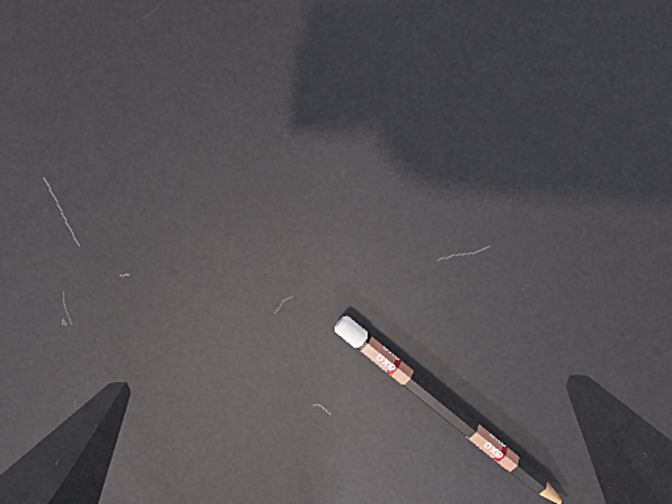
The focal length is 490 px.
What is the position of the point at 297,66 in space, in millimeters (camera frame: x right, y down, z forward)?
(-14, -65, 172)

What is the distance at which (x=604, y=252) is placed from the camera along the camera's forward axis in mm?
174

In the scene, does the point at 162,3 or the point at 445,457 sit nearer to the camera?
the point at 162,3

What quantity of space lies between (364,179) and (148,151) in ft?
0.275

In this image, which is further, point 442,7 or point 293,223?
point 293,223

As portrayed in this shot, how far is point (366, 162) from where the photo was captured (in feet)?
0.583

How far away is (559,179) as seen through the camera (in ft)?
0.557

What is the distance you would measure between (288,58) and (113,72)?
0.219 ft

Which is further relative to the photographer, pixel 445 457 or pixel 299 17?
pixel 445 457

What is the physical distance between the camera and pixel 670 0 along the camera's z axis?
151 millimetres

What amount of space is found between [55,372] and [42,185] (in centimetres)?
8.6

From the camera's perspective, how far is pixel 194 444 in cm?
22.4

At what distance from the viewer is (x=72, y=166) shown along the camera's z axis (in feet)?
0.639

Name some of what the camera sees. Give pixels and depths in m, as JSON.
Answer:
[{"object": "pencil", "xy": [445, 407], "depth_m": 0.192}]

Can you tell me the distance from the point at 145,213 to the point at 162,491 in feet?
0.448

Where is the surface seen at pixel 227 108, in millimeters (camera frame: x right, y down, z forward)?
(-40, -53, 180)

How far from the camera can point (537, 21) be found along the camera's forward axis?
15.8cm

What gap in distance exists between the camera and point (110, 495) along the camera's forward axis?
240 mm
